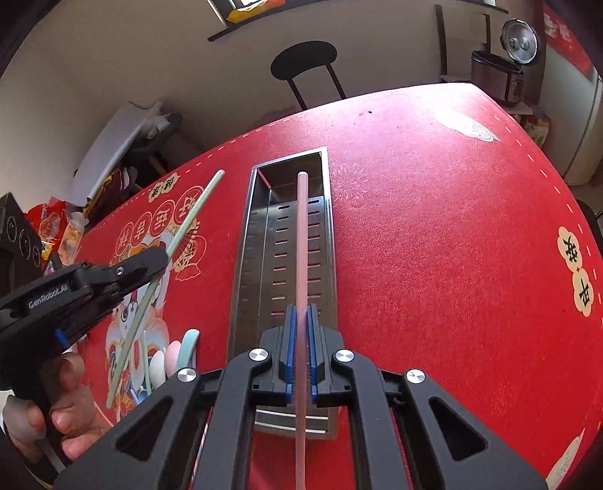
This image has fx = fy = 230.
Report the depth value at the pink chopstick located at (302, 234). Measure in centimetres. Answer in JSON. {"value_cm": 14.9}
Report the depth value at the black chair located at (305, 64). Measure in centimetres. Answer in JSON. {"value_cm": 61.5}
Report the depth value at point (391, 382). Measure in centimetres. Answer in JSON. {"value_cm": 6.8}
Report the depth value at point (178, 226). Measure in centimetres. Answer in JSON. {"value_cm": 35.2}
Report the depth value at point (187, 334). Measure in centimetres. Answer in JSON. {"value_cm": 23.8}
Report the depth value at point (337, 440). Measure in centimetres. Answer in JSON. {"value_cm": 15.4}
